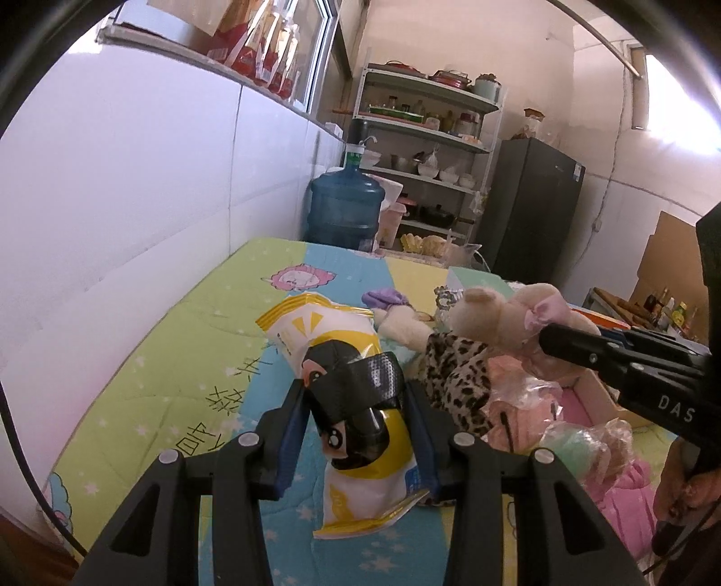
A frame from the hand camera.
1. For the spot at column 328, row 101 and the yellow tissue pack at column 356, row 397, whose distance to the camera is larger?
The spot at column 328, row 101
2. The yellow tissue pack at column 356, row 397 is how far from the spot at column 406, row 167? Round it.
202 centimeters
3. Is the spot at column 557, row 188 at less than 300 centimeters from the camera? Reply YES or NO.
YES
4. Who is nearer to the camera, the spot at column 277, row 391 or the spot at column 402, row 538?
The spot at column 402, row 538
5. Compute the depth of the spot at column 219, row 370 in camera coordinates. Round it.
19 centimeters
